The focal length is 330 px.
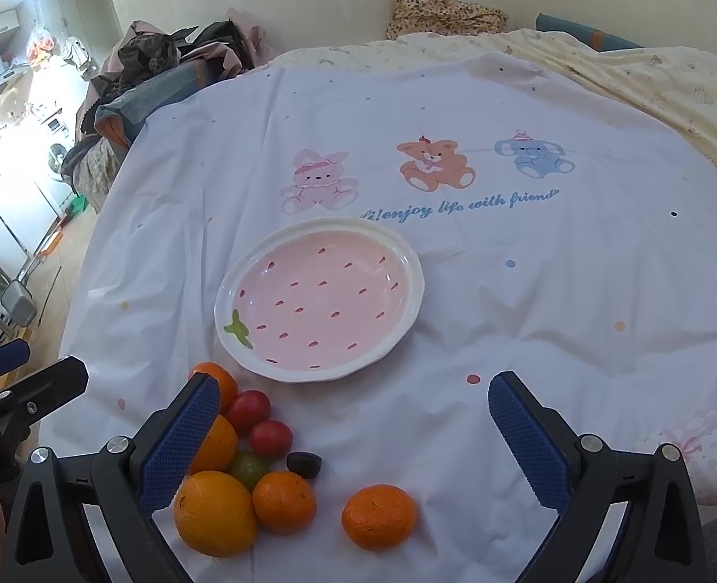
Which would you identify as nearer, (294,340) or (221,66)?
(294,340)

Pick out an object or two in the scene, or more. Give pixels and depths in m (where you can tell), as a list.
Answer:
- yellow quilt (686, 88)
- empty pink strawberry-pattern plate (240, 338): 0.284 m
- sheet (554, 274): 0.284 m

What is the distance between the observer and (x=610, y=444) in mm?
174

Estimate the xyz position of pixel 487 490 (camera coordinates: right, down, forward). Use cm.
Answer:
(8.5, 13.2, 17.6)

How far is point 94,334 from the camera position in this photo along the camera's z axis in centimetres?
29.1

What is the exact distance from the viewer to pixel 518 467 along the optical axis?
0.182 metres

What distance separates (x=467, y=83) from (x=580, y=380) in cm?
69.7

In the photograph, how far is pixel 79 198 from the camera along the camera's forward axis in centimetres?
173.7

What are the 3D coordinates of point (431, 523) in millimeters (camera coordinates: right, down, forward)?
(46, 147, 166)

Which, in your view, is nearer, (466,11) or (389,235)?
(389,235)

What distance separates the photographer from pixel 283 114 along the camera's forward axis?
1.911 feet

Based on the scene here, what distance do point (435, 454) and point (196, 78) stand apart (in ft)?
3.323

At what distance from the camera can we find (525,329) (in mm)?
259

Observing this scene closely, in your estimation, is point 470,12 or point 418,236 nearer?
point 418,236

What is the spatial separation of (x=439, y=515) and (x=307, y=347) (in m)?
0.180

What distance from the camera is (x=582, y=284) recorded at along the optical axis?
0.269m

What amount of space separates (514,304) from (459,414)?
0.393 ft

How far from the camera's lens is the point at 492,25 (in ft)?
3.758
